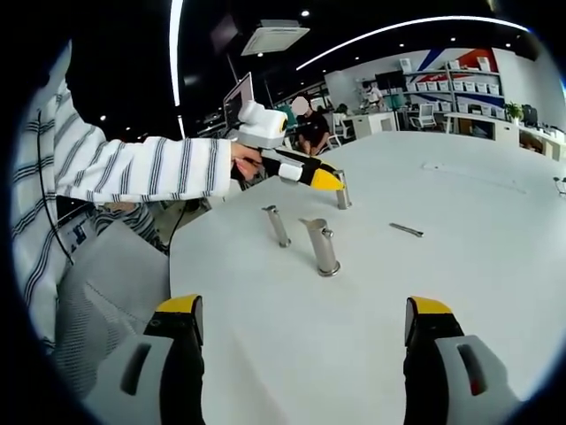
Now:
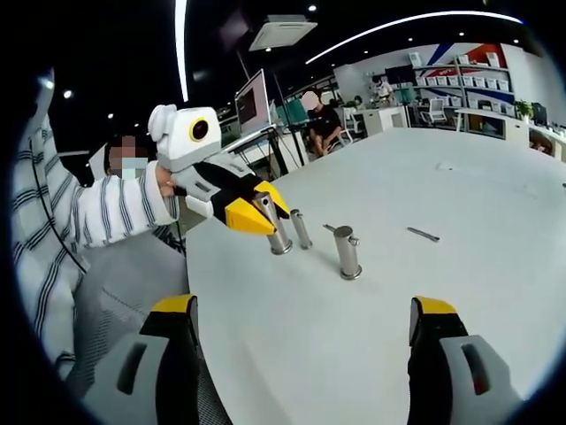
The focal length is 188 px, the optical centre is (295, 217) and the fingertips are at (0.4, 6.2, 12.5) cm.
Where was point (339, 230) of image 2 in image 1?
[312, 223]
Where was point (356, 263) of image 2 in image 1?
[334, 259]
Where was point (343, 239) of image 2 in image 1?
[317, 232]
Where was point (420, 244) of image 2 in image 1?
[402, 240]
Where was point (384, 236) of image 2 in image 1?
[365, 233]
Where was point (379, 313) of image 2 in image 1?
[359, 311]
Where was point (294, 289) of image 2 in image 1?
[270, 285]
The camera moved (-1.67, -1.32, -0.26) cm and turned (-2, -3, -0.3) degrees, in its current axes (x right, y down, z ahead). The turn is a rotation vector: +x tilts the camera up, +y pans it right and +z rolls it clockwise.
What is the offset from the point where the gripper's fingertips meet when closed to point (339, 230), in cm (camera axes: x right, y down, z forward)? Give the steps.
Match in image 1: (312, 223)
Lens distortion: small
Corrected for the turn = (312, 223) rotated by (2, 3, 0.3) degrees = (322, 217)
Disparity in x = 322 - 339 = -17 px
Pixels from centre = 322 - 295 = 27 px
Depth = (focal length * move right - pixels from centre * move ahead) / disparity = (188 * (-1.67) - 27 * (-0.26)) / (-17) = (-313.96 - (-7.02)) / (-17) = -306.94 / (-17) = 18.1 cm
Right of the camera = (x - centre x) * depth / focal length = (339 - 295) * 18.1 / 188 = 4.2 cm
Down from the camera = (y - centre y) * depth / focal length = (230 - 217) * 18.1 / 188 = 1.3 cm
Offset = (right, down, depth) - fingertips = (4.2, 1.3, 18.1) - (0.4, 6.2, 12.5) = (3.8, -4.9, 5.6) cm
Would the fingertips close on that exact spot? no
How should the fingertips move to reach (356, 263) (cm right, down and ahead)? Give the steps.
Match in image 1: (334, 259)
Lens distortion: too large to triangulate
Depth: about 19.7 cm
Right of the camera: about 6.9 cm
Down from the camera: about 5.1 cm
Offset = (right, down, depth) - fingertips = (6.9, 5.1, 19.7) - (0.4, 6.2, 12.5) = (6.5, -1.1, 7.2) cm
Would the fingertips close on that exact spot? no
